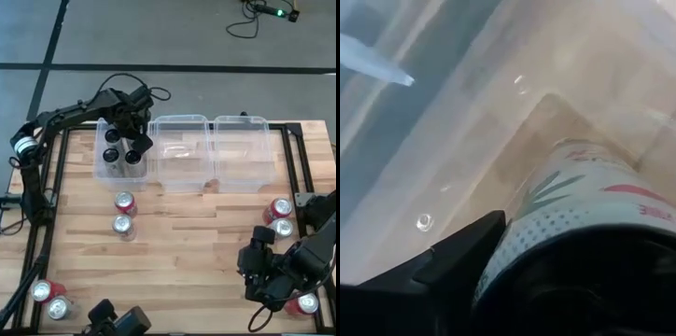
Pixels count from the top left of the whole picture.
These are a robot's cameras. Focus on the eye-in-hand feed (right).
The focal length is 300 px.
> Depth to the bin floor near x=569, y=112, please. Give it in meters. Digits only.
0.200
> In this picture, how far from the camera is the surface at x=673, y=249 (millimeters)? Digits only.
65
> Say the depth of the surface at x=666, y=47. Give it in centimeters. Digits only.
18.3
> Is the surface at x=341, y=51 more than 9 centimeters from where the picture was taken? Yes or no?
Yes
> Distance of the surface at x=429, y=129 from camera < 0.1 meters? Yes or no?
No
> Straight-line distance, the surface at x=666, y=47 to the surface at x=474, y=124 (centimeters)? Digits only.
13.8
